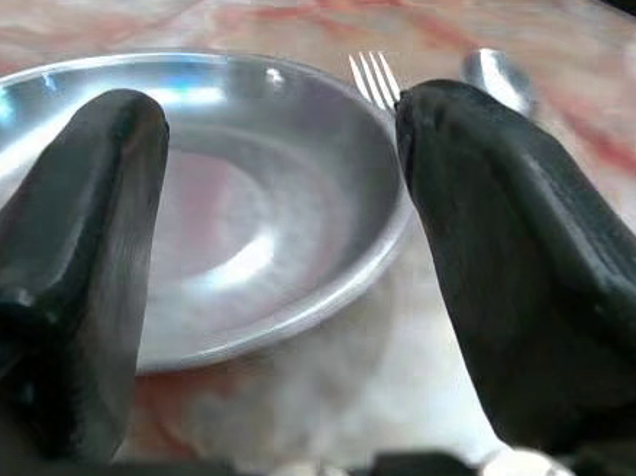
- pixel 626,132 observed depth (metres): 0.29
- depth of the plate @ 231,200 (metres): 0.21
- sensor-to-fork @ 375,80 distance (metres): 0.32
- pixel 283,327 distance to camera (metres): 0.16
- pixel 9,162/pixel 588,64 farther from lens: pixel 588,64
- greater camera distance (pixel 123,139, pixel 623,70): pixel 623,70
- pixel 581,13 observed depth (metres): 0.46
